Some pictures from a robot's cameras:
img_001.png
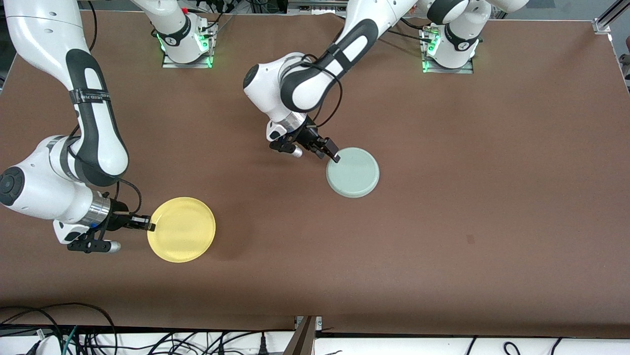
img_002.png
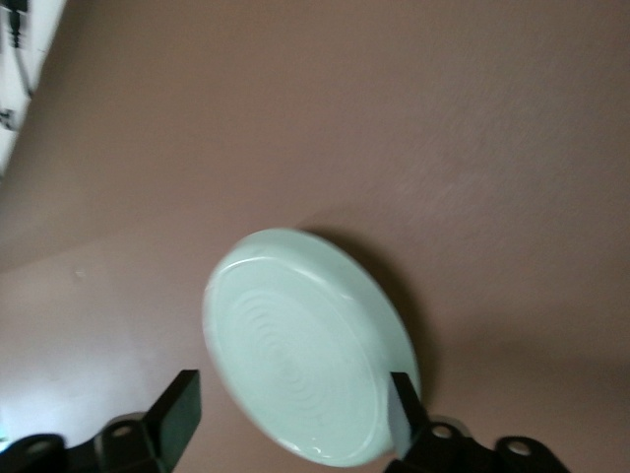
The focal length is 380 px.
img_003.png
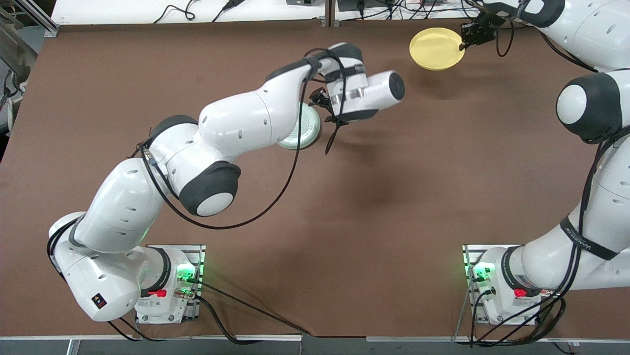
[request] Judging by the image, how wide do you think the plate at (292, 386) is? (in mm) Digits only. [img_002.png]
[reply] 173
